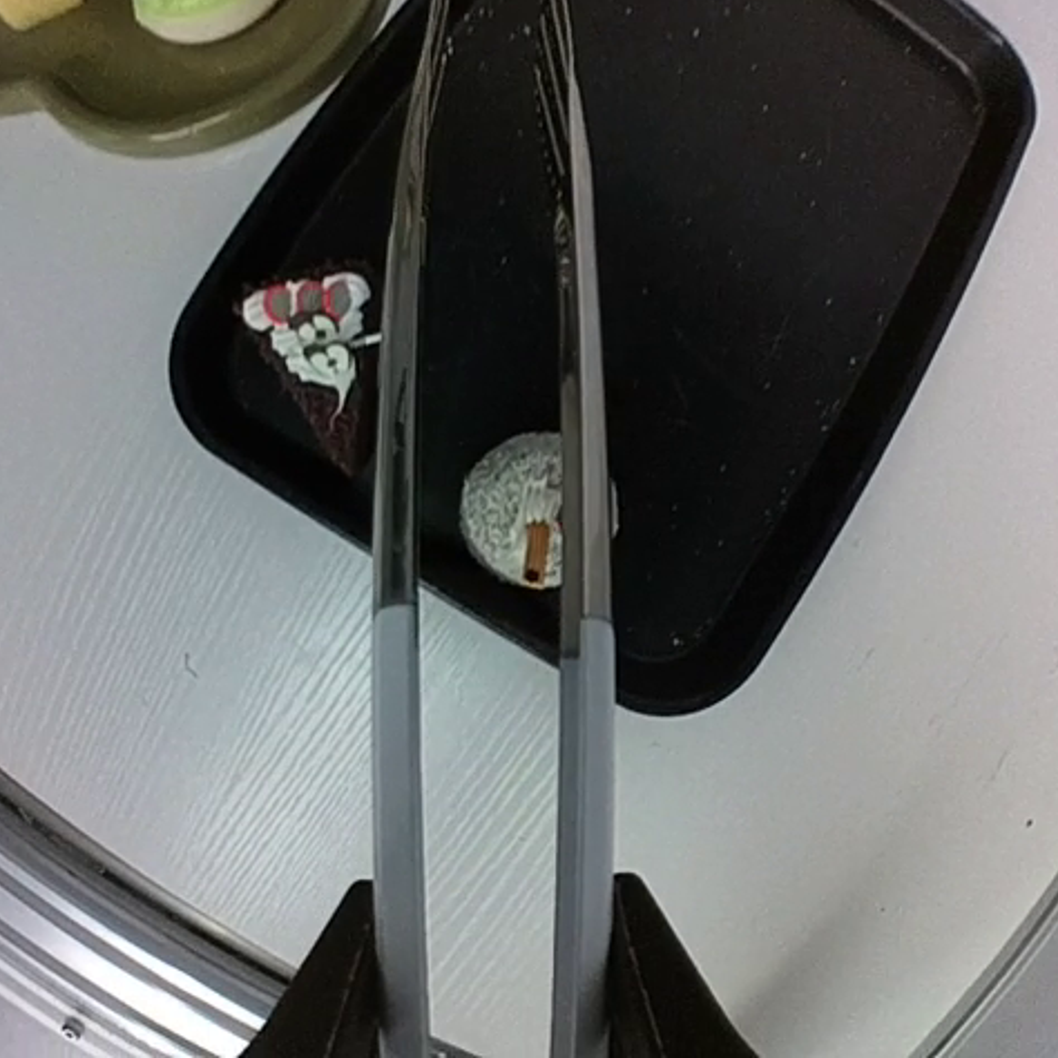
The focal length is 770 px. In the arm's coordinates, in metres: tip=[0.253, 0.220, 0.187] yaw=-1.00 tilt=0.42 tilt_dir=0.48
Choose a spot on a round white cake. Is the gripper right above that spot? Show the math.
Round white cake: pixel (530, 507)
Going straight down, the gripper lands at: (478, 642)
Error right in the picture ~ 0.018 m
Error up in the picture ~ 0.050 m
Picture right, in the arm's axes = (cos(yaw), sin(yaw)) = (cos(-1.00), sin(-1.00)) = (0.540, -0.841)
Picture up, in the arm's axes = (-sin(yaw), cos(yaw)) = (0.841, 0.540)
Move = error right * picture right + error up * picture up = 0.018 * (0.540, -0.841) + 0.050 * (0.841, 0.540) = (0.052, 0.012) m
New position = tip + move = (0.253, 0.220) + (0.052, 0.012) = (0.305, 0.232) m
Distance to move = sqrt(0.052**2 + 0.012**2) = 0.053 m
Lined up (within 0.02 m)? 0.053 >= 0.02, so no
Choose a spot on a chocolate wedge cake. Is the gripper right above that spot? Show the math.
Chocolate wedge cake: pixel (313, 356)
Going straight down, the gripper lands at: (478, 642)
Error right in the picture ~ -0.051 m
Error up in the picture ~ 0.100 m
Picture right, in the arm's axes = (cos(yaw), sin(yaw)) = (cos(-1.00), sin(-1.00)) = (0.540, -0.841)
Picture up, in the arm's axes = (-sin(yaw), cos(yaw)) = (0.841, 0.540)
Move = error right * picture right + error up * picture up = -0.051 * (0.540, -0.841) + 0.100 * (0.841, 0.540) = (0.057, 0.097) m
New position = tip + move = (0.253, 0.220) + (0.057, 0.097) = (0.310, 0.317) m
Distance to move = sqrt(0.057**2 + 0.097**2) = 0.113 m
Lined up (within 0.02 m)? 0.113 >= 0.02, so no
